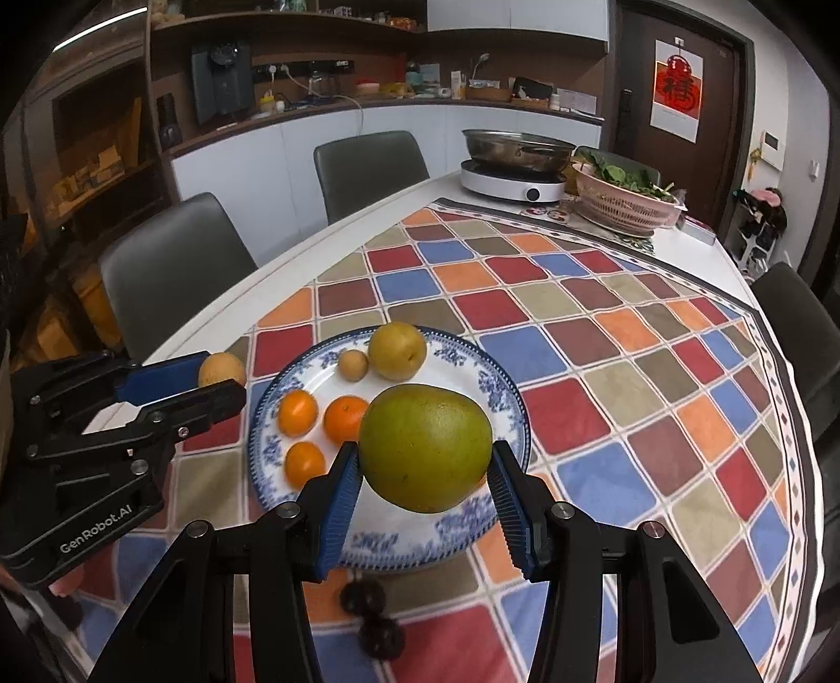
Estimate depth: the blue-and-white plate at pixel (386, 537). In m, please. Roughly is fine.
0.18 metres

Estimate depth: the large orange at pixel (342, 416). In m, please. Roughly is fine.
0.22 metres

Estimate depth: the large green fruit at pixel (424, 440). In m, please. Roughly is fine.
0.10 metres

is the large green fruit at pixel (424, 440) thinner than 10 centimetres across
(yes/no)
Yes

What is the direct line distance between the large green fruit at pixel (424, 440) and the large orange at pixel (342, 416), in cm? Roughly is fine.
14 centimetres

